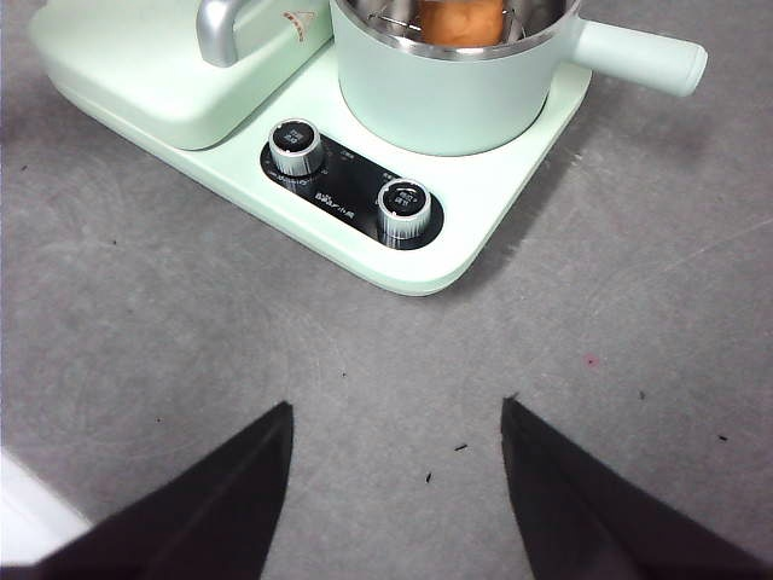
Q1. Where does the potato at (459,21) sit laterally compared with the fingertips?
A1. 3.7 centimetres to the right

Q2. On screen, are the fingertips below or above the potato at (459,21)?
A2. below

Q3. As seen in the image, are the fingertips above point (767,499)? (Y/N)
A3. Y

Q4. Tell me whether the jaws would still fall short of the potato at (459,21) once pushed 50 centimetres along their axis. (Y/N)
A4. N

